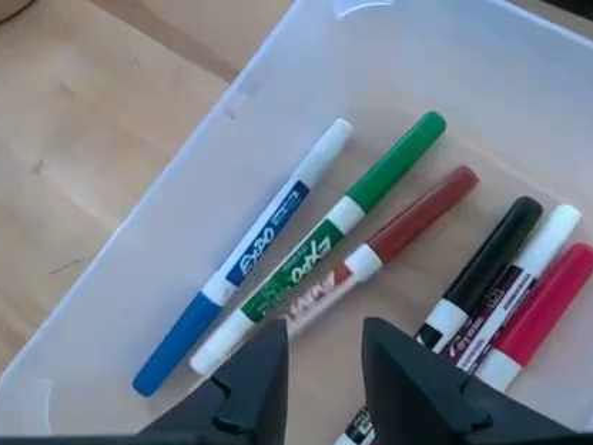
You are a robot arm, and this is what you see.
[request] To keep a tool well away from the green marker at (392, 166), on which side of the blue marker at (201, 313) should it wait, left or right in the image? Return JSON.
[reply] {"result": "left"}
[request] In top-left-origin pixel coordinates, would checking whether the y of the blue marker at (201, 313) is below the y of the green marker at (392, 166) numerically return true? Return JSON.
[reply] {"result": "no"}
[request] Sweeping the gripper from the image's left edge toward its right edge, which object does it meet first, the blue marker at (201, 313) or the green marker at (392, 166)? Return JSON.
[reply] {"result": "the blue marker"}
